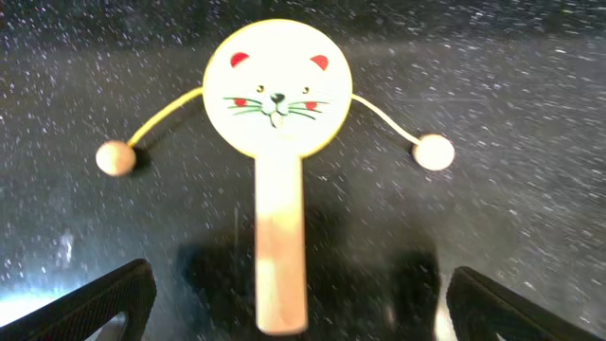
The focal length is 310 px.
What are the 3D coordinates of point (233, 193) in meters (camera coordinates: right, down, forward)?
(-0.025, 0.007, 0.112)

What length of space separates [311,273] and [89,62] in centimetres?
11.6

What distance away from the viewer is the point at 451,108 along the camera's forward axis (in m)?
0.115

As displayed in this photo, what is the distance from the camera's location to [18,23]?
0.122 metres

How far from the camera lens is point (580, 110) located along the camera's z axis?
0.377 ft

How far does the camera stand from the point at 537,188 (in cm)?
11.1

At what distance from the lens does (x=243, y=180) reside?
11.3 centimetres

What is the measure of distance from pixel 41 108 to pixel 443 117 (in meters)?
0.152

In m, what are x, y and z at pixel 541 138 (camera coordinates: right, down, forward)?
(0.088, -0.013, 0.114)

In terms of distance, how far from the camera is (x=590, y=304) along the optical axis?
10.6 cm

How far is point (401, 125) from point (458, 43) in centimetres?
4.0

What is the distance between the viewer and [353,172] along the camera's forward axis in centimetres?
11.3

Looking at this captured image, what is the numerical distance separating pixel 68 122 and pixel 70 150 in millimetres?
11

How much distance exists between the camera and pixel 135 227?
11.1 cm

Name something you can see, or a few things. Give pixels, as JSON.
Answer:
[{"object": "wooden rattle drum", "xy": [277, 90]}]
